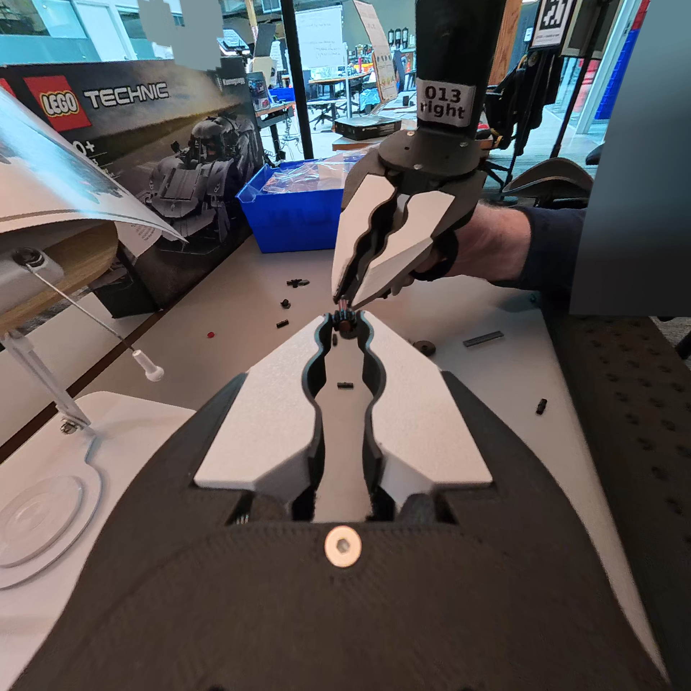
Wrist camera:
1. In terms of distance from the camera, by what margin does the blue plastic bin located at [295, 220] exceed the dark set box located at [157, 149]? (Unit: cm)
approximately 10.0 cm
2. Give me the range from the camera to the curved open instruction booklet located at [56, 187]. (Unit: cm)
approximately 17.2 cm
3. How far from the camera would you say point [37, 181] is? (Unit: cm)
approximately 16.5 cm
